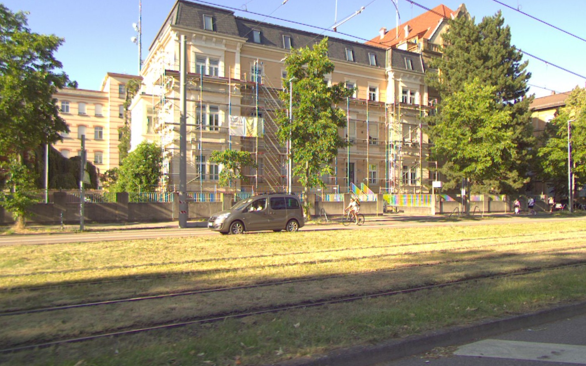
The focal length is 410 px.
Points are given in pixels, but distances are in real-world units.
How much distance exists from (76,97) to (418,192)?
57.0 meters

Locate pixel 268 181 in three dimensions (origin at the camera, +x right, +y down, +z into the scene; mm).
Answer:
(-2365, -90, 40065)

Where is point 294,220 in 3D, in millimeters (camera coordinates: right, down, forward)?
(70, 1670, 19111)

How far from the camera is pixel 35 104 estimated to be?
65.2 ft

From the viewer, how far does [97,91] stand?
70191 millimetres

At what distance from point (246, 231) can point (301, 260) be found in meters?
9.01

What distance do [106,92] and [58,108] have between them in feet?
184

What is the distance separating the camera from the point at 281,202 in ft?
62.1

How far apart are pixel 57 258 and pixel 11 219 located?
618 inches

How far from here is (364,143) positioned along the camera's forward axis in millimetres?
46040

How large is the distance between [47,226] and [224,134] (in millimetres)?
19306

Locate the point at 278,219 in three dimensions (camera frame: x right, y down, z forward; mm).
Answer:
(-651, 1606, 18722)

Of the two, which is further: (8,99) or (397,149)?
(397,149)

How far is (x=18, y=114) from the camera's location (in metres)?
17.3

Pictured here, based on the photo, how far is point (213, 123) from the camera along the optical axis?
1493 inches

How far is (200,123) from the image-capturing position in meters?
35.0

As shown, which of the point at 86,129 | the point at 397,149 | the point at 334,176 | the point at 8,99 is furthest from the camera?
the point at 86,129

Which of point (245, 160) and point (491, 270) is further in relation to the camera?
point (245, 160)

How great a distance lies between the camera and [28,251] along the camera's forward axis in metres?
11.0

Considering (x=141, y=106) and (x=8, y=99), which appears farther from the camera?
(x=141, y=106)

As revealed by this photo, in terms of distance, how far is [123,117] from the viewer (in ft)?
198

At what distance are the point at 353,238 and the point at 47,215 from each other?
18.2 m

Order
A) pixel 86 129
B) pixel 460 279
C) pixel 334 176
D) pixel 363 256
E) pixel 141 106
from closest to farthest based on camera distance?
1. pixel 460 279
2. pixel 363 256
3. pixel 141 106
4. pixel 334 176
5. pixel 86 129
